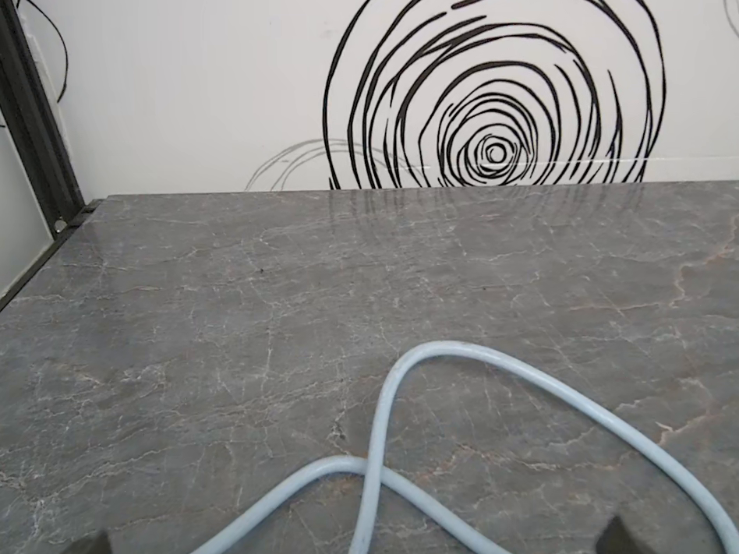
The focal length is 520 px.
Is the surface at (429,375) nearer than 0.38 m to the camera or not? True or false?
True.
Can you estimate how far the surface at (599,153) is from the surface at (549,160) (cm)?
Around 4.7 cm.
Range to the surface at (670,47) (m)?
Maybe 0.462 m.
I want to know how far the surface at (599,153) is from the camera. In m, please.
That's 0.513 m.
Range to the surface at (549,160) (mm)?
Looks like 517 mm.
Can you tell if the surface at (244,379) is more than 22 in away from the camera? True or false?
False.
